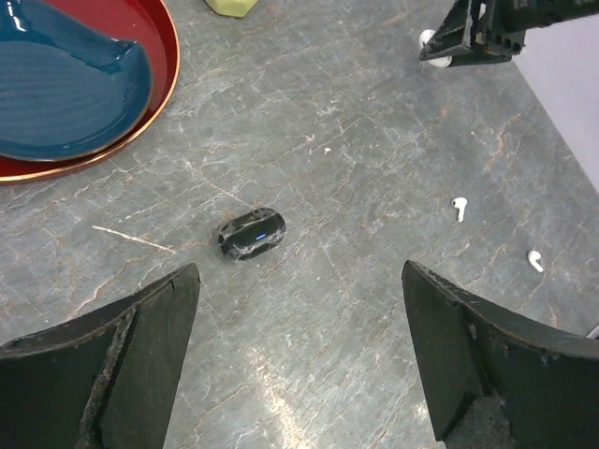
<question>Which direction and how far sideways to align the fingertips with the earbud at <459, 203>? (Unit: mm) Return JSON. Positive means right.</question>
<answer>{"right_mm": 202}</answer>
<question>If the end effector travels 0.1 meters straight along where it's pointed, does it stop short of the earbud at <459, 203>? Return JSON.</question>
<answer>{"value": true}</answer>
